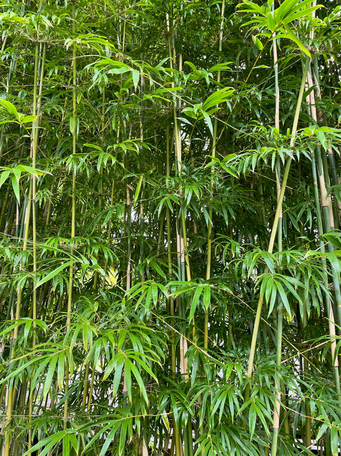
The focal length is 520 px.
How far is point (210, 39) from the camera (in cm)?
259.4
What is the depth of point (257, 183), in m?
2.64
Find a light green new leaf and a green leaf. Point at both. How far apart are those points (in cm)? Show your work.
Light green new leaf: at (50, 374), depth ≈ 179.4 cm
Green leaf: at (55, 272), depth ≈ 194.2 cm
Difference in the image plane ≈ 33.9 cm
Depth difference = 194.2 - 179.4 = 14.8 cm
Straight-line distance = √(difference in the image plane² + depth difference²) = √(33.9² + 14.8²) = 37.0 cm
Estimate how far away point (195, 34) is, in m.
2.50
